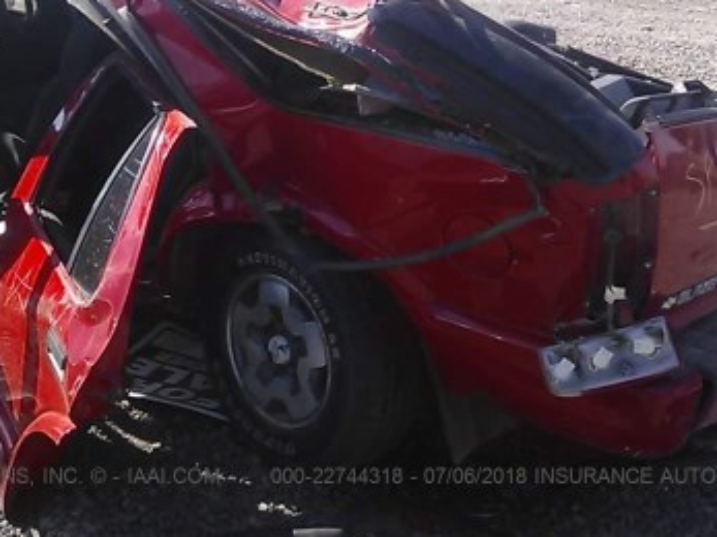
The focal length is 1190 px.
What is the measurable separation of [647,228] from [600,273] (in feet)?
0.56

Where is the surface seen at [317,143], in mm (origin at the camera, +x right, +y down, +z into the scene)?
(-117, -355, 3362)

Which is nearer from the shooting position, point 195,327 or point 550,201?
point 550,201

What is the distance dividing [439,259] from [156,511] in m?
1.14

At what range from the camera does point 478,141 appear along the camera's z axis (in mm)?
3103

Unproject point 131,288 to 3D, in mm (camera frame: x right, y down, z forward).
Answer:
(-598, 52, 3096)

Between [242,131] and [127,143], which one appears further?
[127,143]

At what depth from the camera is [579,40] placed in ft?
35.4

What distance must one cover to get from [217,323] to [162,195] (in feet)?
2.02

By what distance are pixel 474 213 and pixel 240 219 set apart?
72cm

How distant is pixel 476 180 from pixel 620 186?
360 mm

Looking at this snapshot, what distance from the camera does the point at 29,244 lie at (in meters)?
3.78

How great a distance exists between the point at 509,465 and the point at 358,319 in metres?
0.81

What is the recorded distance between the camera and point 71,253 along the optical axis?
368 cm

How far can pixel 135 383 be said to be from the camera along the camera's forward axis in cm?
415

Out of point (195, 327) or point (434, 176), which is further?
point (195, 327)

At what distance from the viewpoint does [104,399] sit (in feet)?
10.1

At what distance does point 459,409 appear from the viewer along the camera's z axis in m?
3.45

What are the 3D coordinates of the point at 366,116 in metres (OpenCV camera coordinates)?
(0.02, -0.42, 3.28)

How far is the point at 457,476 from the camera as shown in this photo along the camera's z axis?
12.2ft

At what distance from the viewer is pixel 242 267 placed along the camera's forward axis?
356 centimetres
